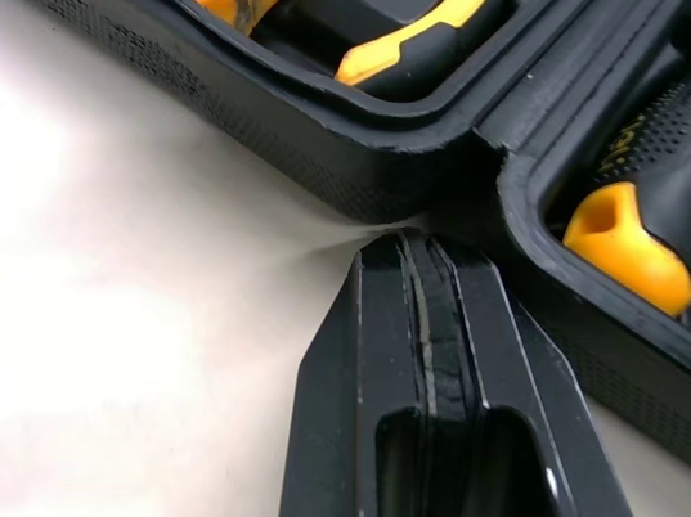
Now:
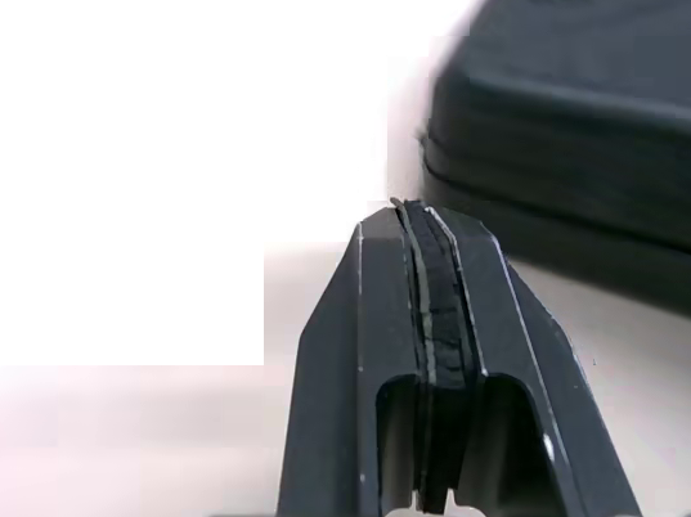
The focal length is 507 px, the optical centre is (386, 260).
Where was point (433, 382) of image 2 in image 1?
on the gripper
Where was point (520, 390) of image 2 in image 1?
on the gripper
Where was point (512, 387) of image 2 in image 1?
on the gripper
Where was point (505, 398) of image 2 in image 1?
on the gripper
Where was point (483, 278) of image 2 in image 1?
on the gripper
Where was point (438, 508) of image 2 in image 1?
on the gripper
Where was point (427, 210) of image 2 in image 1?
on the gripper
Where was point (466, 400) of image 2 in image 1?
on the gripper
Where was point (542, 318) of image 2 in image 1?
on the gripper
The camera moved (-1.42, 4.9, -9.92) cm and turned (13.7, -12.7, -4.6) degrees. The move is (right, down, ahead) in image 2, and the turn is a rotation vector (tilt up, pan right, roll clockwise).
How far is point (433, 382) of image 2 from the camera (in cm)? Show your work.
In image 1: it moves with the camera, so can't triangulate
Depth by eye ≈ 5.7 cm
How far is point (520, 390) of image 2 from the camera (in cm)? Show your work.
In image 1: it moves with the camera, so can't triangulate
Depth by eye ≈ 5.6 cm
